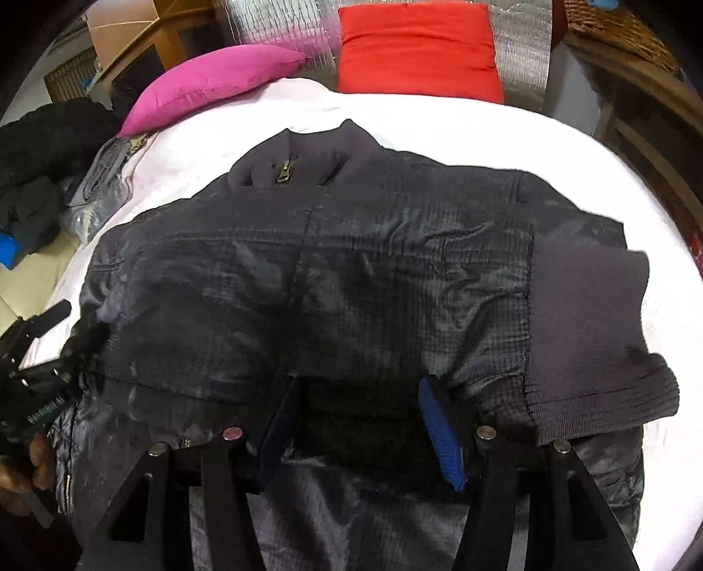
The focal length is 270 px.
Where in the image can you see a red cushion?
[418,53]

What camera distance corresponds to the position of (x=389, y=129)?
30.2 centimetres

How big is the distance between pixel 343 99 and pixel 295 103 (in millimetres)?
97

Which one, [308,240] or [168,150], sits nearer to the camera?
[308,240]

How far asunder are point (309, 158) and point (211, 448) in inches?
9.78

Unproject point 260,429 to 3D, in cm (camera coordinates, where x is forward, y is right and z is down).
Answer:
(7.6, -3.0, 3.8)

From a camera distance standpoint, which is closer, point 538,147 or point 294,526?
point 294,526

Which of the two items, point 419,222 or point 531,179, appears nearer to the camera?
point 419,222

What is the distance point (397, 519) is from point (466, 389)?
0.218 feet

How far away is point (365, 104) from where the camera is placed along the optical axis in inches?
14.76

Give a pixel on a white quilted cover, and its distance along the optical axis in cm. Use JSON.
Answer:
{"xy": [440, 119], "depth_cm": 31.2}

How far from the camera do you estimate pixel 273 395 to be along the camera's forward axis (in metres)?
0.095

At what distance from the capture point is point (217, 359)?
0.117 m

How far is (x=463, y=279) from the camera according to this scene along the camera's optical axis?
0.121m

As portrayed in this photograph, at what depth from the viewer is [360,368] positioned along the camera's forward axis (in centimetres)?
11.2

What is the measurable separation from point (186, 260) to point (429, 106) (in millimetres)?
437

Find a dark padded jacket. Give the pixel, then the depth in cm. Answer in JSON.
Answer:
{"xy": [308, 264], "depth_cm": 13.0}

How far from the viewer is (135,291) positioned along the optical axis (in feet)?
0.418

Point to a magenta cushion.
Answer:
(211, 79)

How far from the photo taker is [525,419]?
0.093m

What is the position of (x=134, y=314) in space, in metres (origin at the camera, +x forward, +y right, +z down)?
(0.124, -0.136, 0.003)
